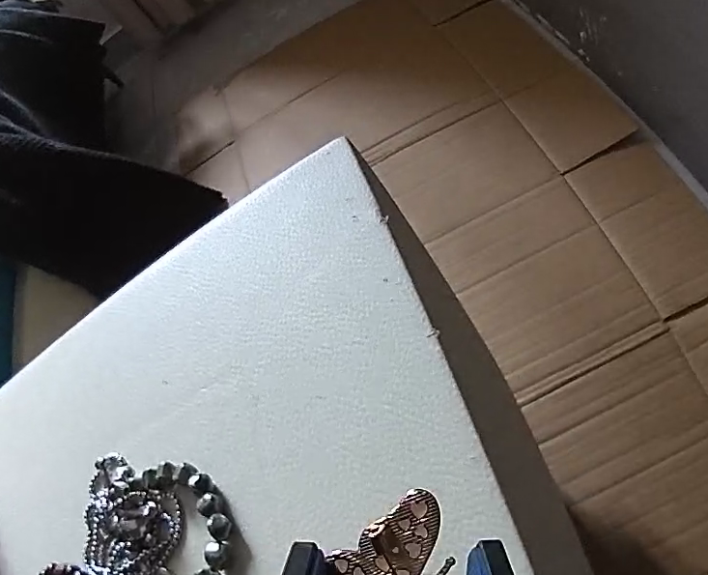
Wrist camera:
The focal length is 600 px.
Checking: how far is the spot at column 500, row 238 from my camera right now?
738 mm.

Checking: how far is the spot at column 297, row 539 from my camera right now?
184 mm.

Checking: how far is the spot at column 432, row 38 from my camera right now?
1005 mm.

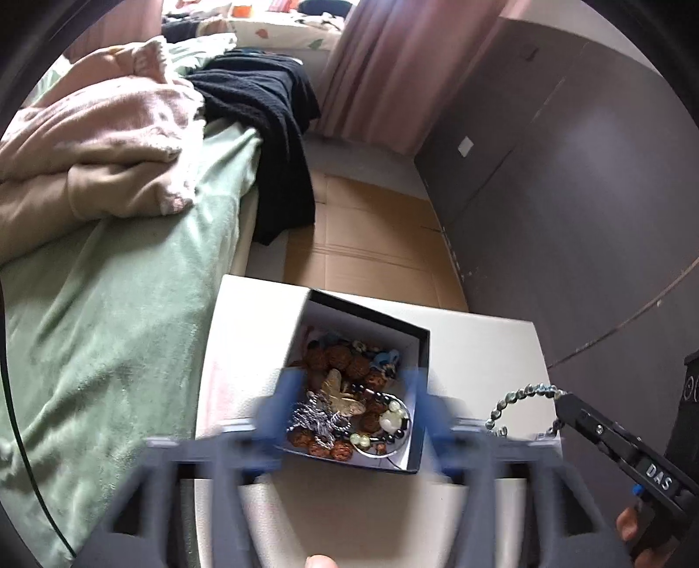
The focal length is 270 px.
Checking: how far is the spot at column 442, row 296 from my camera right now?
964 mm.

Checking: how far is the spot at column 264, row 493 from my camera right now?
156 mm.

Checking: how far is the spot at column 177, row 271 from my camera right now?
224 mm.

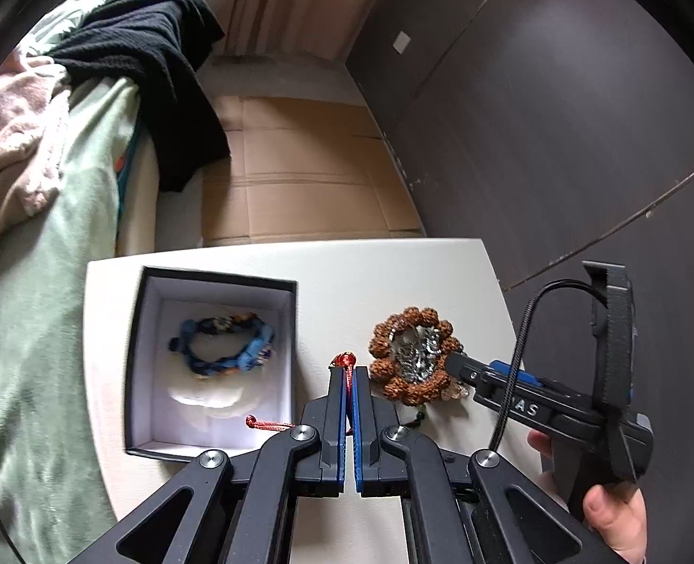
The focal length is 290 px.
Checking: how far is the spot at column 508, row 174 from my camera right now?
631 mm.

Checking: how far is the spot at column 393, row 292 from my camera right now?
278 mm.

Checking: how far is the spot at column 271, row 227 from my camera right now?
769 mm.

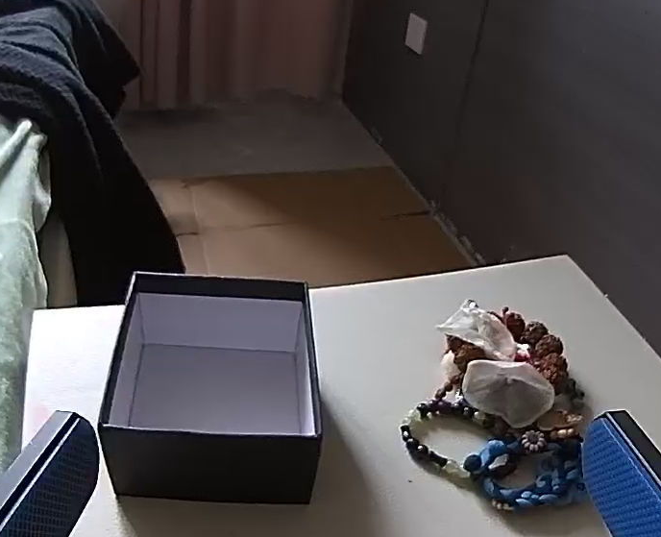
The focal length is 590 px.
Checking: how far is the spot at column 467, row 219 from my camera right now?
1280 mm.

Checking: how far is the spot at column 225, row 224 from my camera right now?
1275 mm.

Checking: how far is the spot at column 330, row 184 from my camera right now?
1464 mm.

